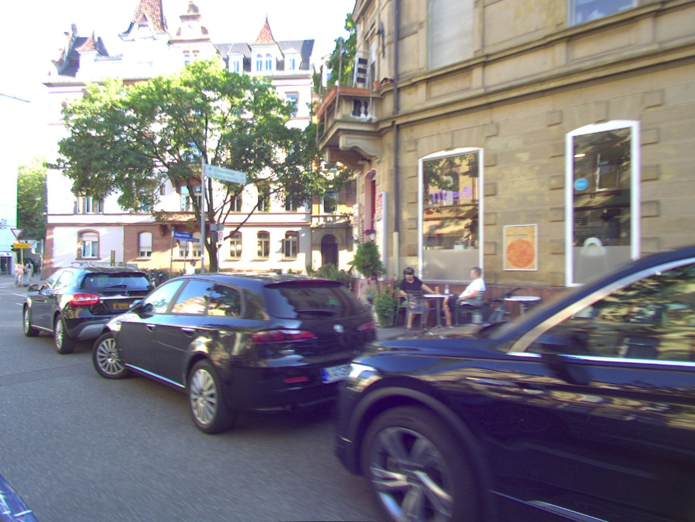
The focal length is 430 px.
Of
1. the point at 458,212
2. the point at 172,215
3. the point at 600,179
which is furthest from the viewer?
the point at 172,215

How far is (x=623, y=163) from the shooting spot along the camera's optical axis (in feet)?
35.1

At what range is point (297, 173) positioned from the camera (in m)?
22.5

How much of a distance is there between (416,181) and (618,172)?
16.6ft

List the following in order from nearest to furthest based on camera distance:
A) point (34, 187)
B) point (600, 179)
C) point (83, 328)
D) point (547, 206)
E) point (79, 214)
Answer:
point (83, 328) → point (547, 206) → point (600, 179) → point (79, 214) → point (34, 187)

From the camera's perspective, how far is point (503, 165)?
8.79m

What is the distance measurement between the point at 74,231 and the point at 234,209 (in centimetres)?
1437

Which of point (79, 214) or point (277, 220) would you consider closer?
point (277, 220)

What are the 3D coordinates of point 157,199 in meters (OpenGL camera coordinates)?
(-14.54, 4.52, -32.48)

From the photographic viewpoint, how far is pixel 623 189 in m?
10.7

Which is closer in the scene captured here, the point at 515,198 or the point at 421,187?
the point at 515,198

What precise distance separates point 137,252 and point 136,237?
1.28 meters

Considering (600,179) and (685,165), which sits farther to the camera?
(600,179)

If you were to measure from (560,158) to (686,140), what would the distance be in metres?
1.80

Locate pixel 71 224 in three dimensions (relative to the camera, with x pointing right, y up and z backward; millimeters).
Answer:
(-24248, 3150, -37185)

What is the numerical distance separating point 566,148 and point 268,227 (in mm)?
30056

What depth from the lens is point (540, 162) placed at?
8351 millimetres

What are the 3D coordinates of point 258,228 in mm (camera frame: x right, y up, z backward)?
(-7550, 2655, -36370)

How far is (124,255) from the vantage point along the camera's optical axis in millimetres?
36717

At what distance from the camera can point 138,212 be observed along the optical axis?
1247 inches

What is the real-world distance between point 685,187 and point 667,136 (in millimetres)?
858

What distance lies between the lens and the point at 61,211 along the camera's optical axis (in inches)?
1467

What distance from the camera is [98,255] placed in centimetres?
3703
